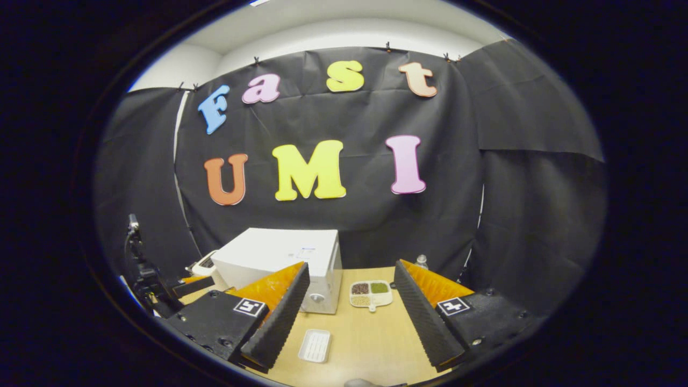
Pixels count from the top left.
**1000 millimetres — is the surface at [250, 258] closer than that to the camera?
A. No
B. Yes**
B. Yes

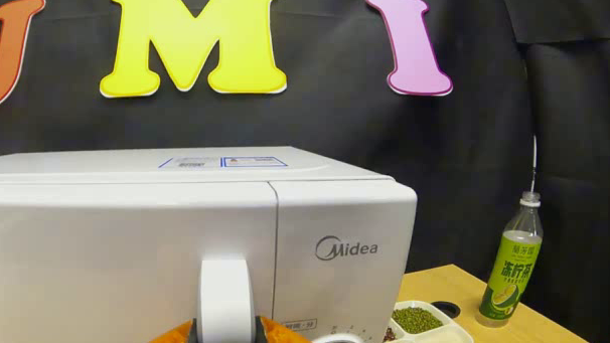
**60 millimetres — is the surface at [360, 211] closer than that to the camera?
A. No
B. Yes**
A. No

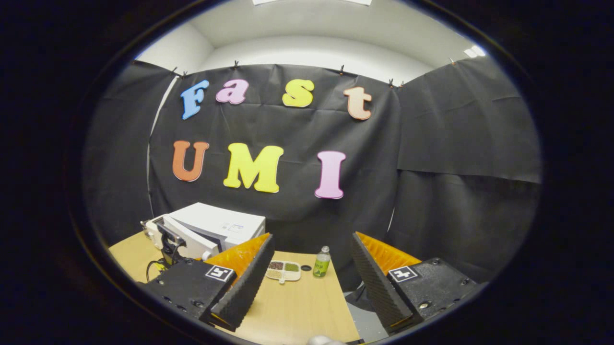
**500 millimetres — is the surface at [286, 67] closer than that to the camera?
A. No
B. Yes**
A. No

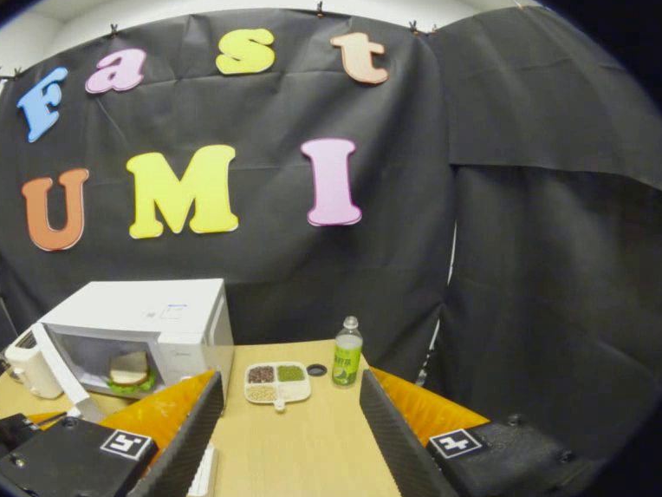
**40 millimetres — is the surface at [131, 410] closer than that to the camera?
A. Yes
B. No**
B. No

